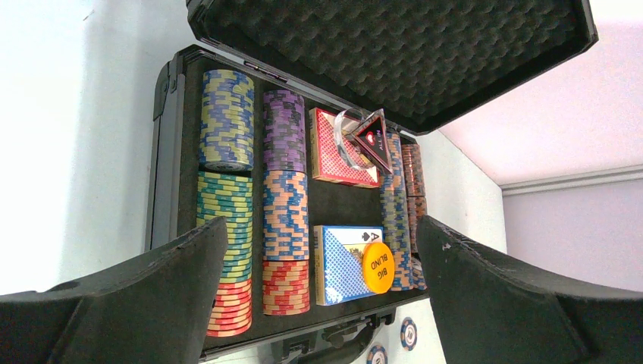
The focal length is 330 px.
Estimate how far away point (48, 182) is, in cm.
19.5
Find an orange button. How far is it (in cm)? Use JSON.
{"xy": [378, 265], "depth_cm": 31.6}
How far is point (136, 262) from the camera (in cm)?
9.1
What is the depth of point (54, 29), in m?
0.211
